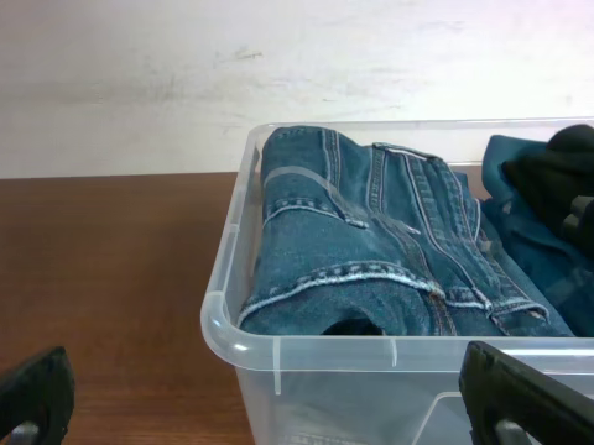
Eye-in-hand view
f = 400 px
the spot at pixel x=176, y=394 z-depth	11.3 in
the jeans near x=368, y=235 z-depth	8.6 in
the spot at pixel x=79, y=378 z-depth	11.6 in
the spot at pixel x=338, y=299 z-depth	7.2 in
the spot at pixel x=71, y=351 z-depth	12.6 in
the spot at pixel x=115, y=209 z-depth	21.0 in
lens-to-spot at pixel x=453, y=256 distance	10.7 in
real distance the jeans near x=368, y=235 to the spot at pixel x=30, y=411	6.8 in
